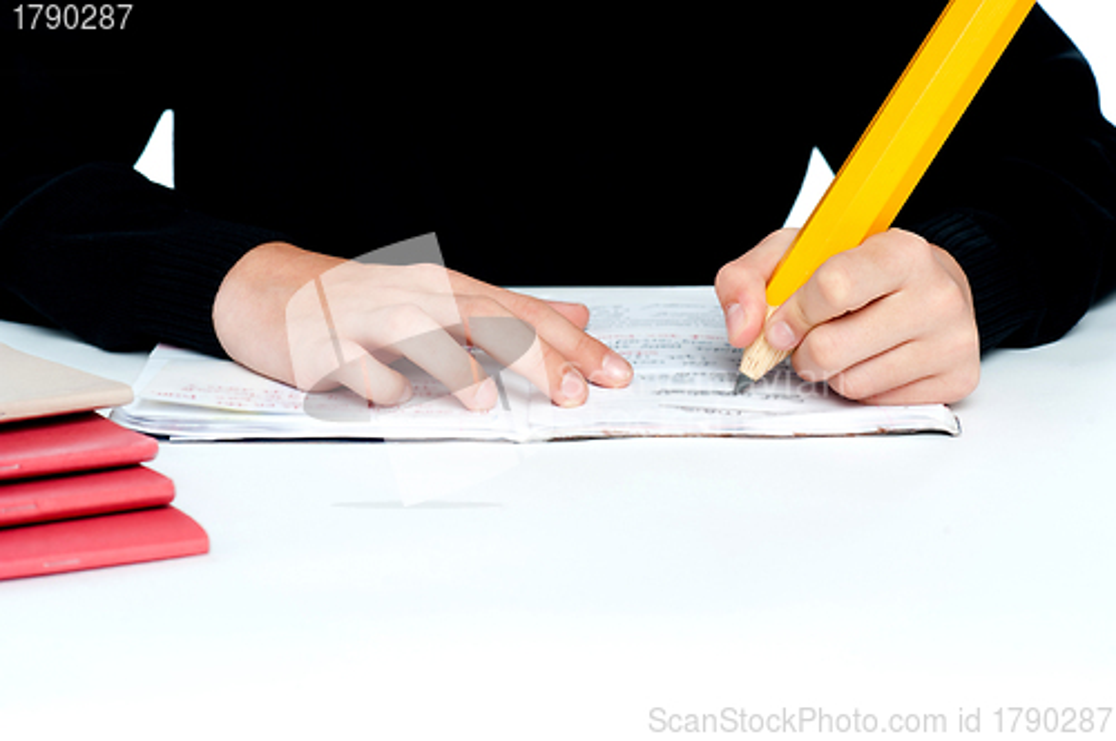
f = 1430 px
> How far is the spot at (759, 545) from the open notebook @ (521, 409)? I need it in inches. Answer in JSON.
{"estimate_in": 5.3}
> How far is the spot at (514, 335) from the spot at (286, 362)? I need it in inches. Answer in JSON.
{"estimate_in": 3.6}
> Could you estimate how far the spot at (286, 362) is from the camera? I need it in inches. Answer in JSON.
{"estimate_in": 22.4}
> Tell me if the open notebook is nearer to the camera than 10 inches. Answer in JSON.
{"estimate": false}
